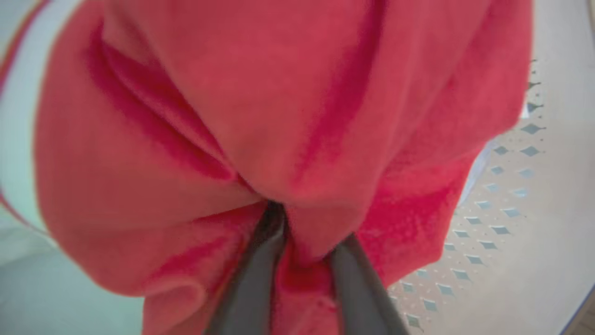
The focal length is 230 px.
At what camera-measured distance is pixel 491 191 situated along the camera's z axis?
0.285m

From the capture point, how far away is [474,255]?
0.949 ft

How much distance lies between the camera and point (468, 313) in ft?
0.963

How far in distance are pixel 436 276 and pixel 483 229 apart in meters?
0.092

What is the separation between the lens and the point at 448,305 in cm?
28.4

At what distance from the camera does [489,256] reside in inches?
11.61

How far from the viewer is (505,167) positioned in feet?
0.941

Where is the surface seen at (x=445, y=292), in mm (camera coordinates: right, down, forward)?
(187, 147, 281)

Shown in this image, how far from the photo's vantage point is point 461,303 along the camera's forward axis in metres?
0.291

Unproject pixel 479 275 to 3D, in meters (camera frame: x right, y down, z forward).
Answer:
(0.244, 0.132, 0.295)

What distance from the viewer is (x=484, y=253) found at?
29.3 centimetres

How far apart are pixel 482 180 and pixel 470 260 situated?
0.106 meters

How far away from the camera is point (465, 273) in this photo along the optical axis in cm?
28.9

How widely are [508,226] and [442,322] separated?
15.5 cm

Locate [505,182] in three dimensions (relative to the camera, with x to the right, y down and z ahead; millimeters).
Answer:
(275, 6, 290)
